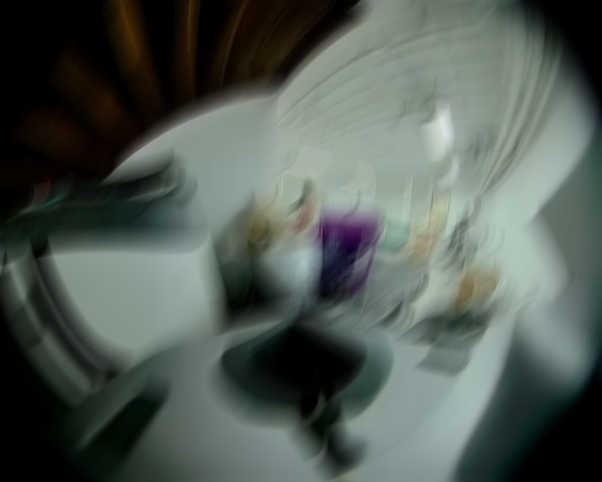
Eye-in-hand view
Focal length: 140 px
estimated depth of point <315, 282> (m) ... 0.342
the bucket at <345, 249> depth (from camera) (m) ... 0.289
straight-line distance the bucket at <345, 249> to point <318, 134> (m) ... 2.836
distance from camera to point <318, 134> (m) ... 2.285
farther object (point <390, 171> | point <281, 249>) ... point <390, 171>
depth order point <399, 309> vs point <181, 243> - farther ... point <399, 309>
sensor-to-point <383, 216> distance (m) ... 5.056
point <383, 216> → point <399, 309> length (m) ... 5.808
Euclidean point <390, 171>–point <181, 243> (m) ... 5.480
